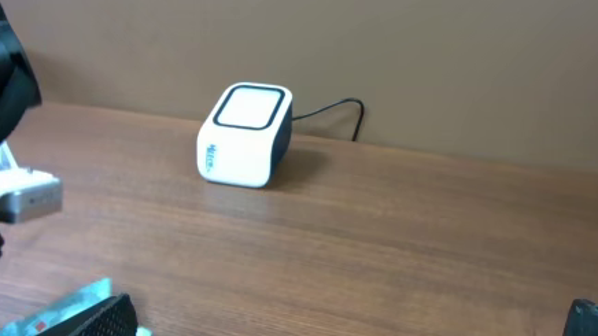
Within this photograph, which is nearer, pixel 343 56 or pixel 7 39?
pixel 7 39

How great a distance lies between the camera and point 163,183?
1.753 feet

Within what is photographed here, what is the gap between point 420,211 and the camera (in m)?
0.472

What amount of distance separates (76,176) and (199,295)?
27.1 cm

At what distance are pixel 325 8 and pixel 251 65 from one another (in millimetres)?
137

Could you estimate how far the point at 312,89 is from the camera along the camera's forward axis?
62.8 cm

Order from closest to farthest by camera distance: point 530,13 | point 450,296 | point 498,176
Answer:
point 450,296
point 530,13
point 498,176

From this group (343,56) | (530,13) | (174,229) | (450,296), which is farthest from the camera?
(343,56)

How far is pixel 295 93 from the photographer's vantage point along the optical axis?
0.639 m

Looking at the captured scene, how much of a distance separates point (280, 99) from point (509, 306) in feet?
1.116

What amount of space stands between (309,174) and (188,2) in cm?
30.1

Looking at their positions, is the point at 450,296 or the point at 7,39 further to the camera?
the point at 450,296

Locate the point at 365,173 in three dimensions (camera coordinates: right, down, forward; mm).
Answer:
(84, 7, 551)

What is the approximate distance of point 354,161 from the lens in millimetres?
578

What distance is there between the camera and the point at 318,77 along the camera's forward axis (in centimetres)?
61.6

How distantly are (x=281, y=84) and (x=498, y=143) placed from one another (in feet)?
1.022

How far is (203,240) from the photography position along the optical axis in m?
0.432

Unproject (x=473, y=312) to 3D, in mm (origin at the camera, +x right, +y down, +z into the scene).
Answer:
(139, 114, 341)

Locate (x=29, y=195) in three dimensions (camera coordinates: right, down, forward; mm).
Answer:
(-166, 17, 296)

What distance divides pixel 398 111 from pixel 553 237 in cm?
26.0

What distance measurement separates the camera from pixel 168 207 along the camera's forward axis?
0.485m

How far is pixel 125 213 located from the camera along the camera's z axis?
47.8 centimetres

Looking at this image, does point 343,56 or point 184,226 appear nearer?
point 184,226
